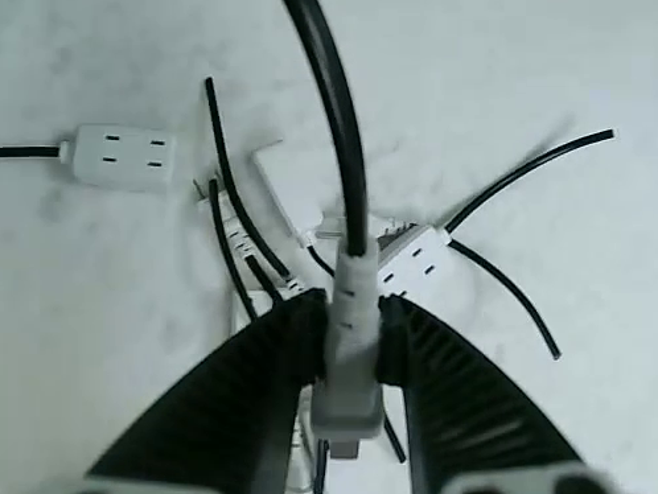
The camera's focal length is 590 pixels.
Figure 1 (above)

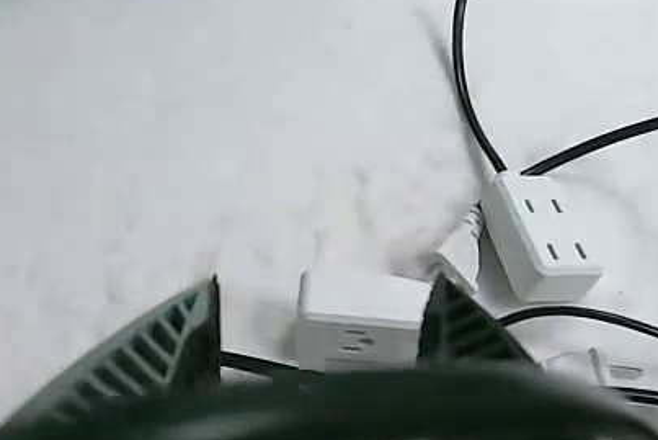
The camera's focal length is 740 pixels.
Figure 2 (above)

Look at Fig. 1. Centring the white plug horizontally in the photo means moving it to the right.
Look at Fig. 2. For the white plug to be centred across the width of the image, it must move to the left.
